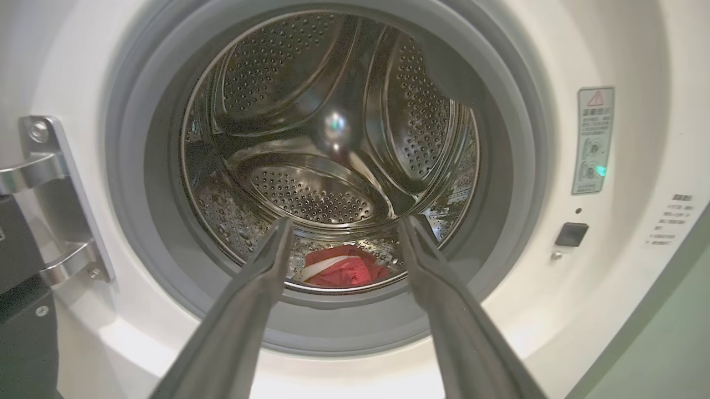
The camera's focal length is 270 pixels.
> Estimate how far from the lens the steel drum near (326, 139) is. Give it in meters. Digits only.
0.596
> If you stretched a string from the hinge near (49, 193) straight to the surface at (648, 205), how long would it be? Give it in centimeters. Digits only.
44.1
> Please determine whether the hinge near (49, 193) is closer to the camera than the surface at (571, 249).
yes
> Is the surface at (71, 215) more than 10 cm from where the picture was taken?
yes
